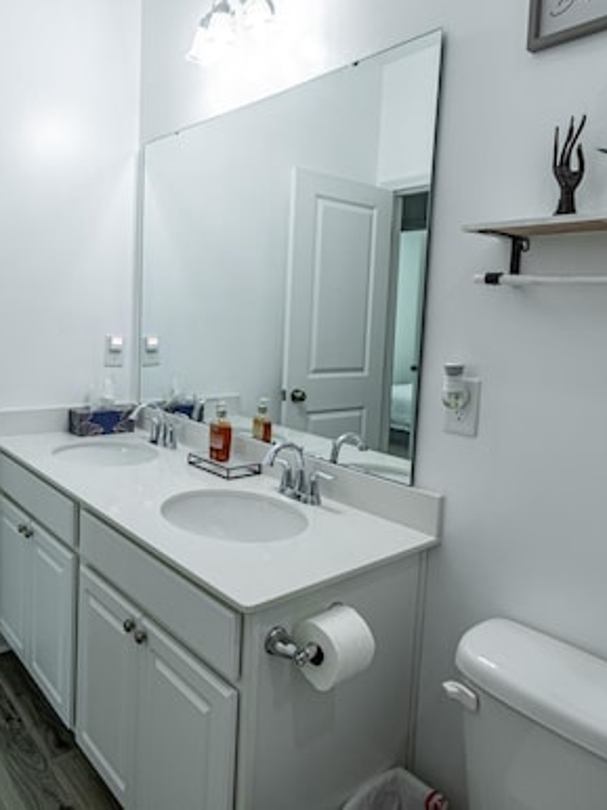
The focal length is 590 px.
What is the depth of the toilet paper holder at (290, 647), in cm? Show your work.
Endpoints: (265, 637), (324, 659)
True size ~ 11.5 cm
Size in the image = sqrt((324 - 265)**2 + (659 - 637)**2) = 63 px
Distance from the camera = focal length * true size / size in the image = 590 * 11.5 / 63 = 107.7 cm
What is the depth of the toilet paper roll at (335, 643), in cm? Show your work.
Endpoints: (299, 666), (371, 629)
True size ~ 14.8 cm
Size in the image = sqrt((371 - 299)**2 + (666 - 629)**2) = 81 px
Distance from the camera = focal length * true size / size in the image = 590 * 14.8 / 81 = 107.8 cm
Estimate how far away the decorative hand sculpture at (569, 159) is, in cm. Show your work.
Endpoints: (571, 116), (569, 215)
True size ~ 19.0 cm
Size in the image = sqrt((571 - 569)**2 + (215 - 116)**2) = 99 px
Distance from the camera = focal length * true size / size in the image = 590 * 19.0 / 99 = 113.2 cm
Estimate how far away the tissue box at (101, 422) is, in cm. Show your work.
Endpoints: (67, 422), (135, 419)
True size ~ 26.4 cm
Size in the image = sqrt((135 - 67)**2 + (422 - 419)**2) = 68 px
Distance from the camera = focal length * true size / size in the image = 590 * 26.4 / 68 = 229.1 cm
